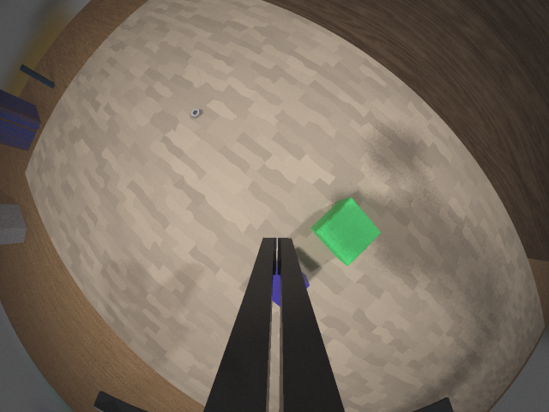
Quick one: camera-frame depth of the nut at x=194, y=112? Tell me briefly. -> Looks like 8.8 in.
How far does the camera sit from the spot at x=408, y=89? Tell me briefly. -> 8.6 in, roughly.
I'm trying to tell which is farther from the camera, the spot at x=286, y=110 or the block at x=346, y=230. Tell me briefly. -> That would be the spot at x=286, y=110.
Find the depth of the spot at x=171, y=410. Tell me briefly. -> Roughly 44.1 in.
